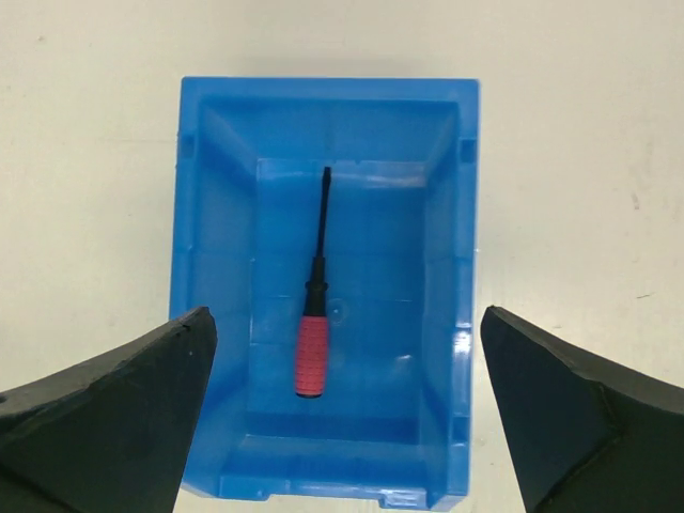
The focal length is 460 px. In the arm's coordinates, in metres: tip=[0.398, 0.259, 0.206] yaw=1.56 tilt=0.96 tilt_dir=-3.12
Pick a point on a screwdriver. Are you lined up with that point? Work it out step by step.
Screwdriver: pixel (313, 321)
Where the gripper would land if lowered vertically: (364, 305)
Offset right in the image ≈ -0.035 m
Offset up in the image ≈ -0.009 m
Image right, in the arm's axes = (cos(yaw), sin(yaw)) = (cos(1.56), sin(1.56)) = (0.011, 1.000)
Image up, in the arm's axes = (-sin(yaw), cos(yaw)) = (-1.000, 0.011)
Move = offset right × image right + offset up × image up = -0.035 × (0.011, 1.000) + (-0.009) × (-1.000, 0.011) = (0.009, -0.035) m
Target = tip + move = (0.398, 0.259) + (0.009, -0.035) = (0.407, 0.224) m
Distance to move = √(0.009² + (-0.035)²) = 0.036 m
Lined up (within 0.02 m)? 0.036 ≥ 0.02, so no
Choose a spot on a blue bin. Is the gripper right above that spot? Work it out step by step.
Blue bin: pixel (193, 214)
Where the gripper would land if lowered vertically: (364, 305)
Offset right in the image ≈ -0.083 m
Offset up in the image ≈ 0.048 m
Image right, in the arm's axes = (cos(yaw), sin(yaw)) = (cos(1.56), sin(1.56)) = (0.011, 1.000)
Image up, in the arm's axes = (-sin(yaw), cos(yaw)) = (-1.000, 0.011)
Move = offset right × image right + offset up × image up = -0.083 × (0.011, 1.000) + 0.048 × (-1.000, 0.011) = (-0.049, -0.082) m
Target = tip + move = (0.398, 0.259) + (-0.049, -0.082) = (0.349, 0.177) m
Distance to move = √((-0.049)² + (-0.082)²) = 0.096 m
Lined up (within 0.02 m)? 0.096 ≥ 0.02, so no
